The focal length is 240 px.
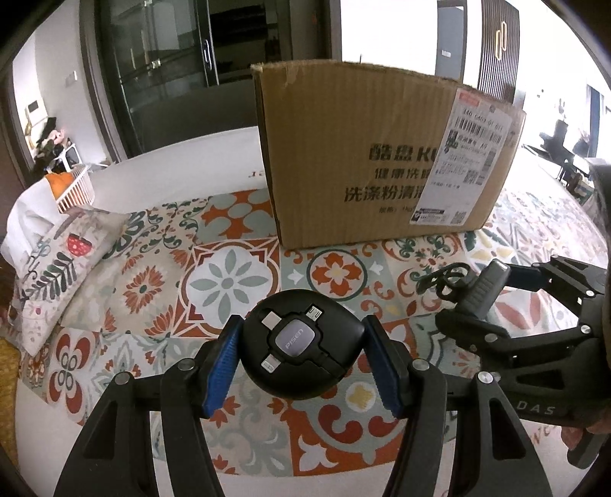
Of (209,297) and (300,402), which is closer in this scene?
(300,402)

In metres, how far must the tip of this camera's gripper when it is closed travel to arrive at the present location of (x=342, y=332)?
0.033

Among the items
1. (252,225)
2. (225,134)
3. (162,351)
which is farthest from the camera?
(225,134)

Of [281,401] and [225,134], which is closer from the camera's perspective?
[281,401]

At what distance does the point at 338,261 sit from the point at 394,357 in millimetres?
131

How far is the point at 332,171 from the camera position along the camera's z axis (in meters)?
0.155

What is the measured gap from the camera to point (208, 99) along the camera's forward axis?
476 millimetres

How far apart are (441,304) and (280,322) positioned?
0.142 m

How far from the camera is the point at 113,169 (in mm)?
450

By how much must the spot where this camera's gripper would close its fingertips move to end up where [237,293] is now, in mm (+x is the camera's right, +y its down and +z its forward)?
(-54, -7, 58)

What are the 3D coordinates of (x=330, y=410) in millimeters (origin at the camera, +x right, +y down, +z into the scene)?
(17, 95, 127)

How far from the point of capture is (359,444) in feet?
0.359

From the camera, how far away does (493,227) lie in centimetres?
23.0

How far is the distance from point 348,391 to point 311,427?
0.034 m

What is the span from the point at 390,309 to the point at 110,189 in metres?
0.554

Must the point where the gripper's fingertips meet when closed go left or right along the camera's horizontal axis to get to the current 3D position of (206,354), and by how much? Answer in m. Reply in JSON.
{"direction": "left", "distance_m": 0.039}

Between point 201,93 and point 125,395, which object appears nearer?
point 125,395

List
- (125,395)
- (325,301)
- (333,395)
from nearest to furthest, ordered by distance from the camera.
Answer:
(125,395), (325,301), (333,395)

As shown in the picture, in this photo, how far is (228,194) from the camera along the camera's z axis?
28.8 cm

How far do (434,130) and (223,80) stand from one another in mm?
3310

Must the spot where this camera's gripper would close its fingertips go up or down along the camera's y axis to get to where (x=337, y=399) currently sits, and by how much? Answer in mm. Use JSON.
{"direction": "down", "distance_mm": 55}

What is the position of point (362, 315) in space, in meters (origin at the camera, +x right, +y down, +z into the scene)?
(0.045, 0.041, 0.170)

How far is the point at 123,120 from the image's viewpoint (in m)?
1.048

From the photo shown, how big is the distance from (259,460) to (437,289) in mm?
171

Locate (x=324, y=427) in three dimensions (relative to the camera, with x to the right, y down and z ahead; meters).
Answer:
(0.014, 0.104, 0.120)

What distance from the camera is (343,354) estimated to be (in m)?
0.097

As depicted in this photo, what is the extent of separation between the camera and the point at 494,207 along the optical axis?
10.16 inches
